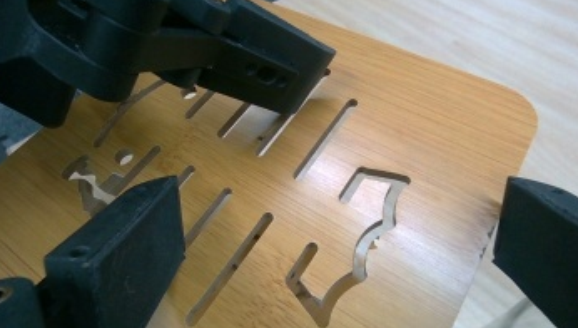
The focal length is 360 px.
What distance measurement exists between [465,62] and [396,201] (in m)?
0.271

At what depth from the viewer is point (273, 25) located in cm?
9.3

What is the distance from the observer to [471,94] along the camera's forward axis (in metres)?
0.099

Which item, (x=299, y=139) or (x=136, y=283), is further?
(x=299, y=139)

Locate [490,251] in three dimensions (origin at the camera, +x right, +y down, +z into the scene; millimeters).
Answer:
(120, 52, 209)

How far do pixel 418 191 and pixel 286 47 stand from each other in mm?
51

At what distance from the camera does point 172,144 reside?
0.106 metres

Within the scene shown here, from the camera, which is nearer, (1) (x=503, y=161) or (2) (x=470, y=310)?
(1) (x=503, y=161)

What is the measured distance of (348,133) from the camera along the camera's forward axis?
0.328 feet

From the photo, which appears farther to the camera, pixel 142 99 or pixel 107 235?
pixel 142 99

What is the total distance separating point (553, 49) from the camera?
1.042 feet

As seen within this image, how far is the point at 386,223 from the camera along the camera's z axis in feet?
0.286

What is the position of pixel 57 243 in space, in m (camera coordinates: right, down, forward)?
(-0.060, 0.021, 0.096)

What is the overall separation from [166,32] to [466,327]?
20.2 cm

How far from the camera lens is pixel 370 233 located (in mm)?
87

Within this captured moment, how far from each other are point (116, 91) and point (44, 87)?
0.041 m

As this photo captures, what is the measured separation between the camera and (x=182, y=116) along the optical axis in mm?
111
